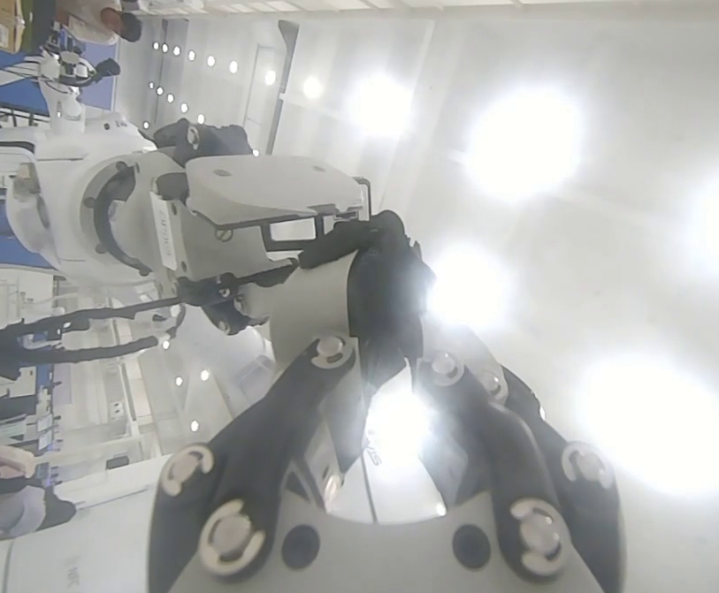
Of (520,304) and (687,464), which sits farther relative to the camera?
(520,304)

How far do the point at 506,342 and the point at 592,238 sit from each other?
984 millimetres

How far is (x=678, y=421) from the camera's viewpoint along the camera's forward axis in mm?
1733

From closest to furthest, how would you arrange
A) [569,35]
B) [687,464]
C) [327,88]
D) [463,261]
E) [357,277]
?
[357,277], [687,464], [569,35], [463,261], [327,88]

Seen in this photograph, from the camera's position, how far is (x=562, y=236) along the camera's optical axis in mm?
2535

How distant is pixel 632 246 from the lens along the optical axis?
2.15 meters

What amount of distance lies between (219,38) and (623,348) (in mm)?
7041

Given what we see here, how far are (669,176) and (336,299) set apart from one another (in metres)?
2.63

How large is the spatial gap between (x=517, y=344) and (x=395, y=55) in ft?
9.33

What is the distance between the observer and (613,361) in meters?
2.33

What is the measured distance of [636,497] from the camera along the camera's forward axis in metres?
2.22

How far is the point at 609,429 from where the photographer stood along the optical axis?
214.3 cm

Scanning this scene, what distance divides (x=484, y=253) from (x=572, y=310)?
2.619 ft

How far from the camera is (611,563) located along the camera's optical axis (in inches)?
2.67

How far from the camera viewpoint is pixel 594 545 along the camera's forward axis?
69 mm

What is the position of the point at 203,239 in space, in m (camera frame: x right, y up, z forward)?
(-0.071, 0.028, 0.189)

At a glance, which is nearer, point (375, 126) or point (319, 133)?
point (375, 126)

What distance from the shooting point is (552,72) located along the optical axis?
8.139ft

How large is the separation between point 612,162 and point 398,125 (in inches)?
74.09

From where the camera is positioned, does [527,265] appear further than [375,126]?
No

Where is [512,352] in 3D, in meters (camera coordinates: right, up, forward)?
(1.165, -0.402, 2.887)

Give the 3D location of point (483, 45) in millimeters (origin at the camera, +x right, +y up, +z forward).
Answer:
(987, 1987, 2863)

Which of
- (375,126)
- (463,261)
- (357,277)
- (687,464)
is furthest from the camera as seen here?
(375,126)
